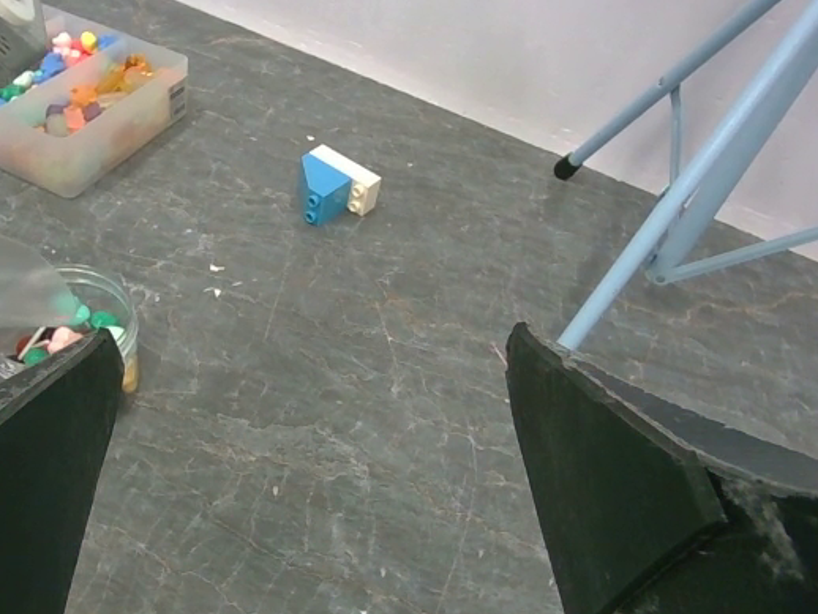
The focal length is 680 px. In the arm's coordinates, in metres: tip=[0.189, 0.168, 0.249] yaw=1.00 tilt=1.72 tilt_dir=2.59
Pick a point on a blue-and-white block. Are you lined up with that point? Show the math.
Blue-and-white block: pixel (335, 183)
Where the gripper would land if it went straight down: below the image
Error right in the image: about 0.042 m
Error up in the image: about 0.354 m
Image right, in the arm's axes = (cos(yaw), sin(yaw)) = (cos(1.00), sin(1.00)) = (0.540, 0.841)
Image up, in the arm's axes = (-sin(yaw), cos(yaw)) = (-0.841, 0.540)
Move = error right * image right + error up * image up = 0.042 * (0.540, 0.841) + 0.354 * (-0.841, 0.540) = (-0.275, 0.226) m
New position = tip + move = (0.189, 0.168) + (-0.275, 0.226) = (-0.086, 0.394) m
Distance to move = sqrt((-0.275)^2 + 0.226^2) = 0.356 m
Lined up (within 0.02 m)? 0.356 >= 0.02, so no
